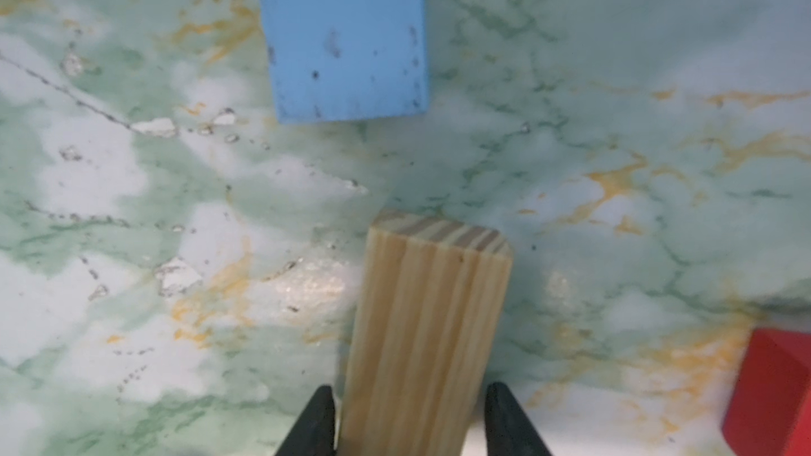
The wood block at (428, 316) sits 3.2 centimetres from the gripper's fingertips.
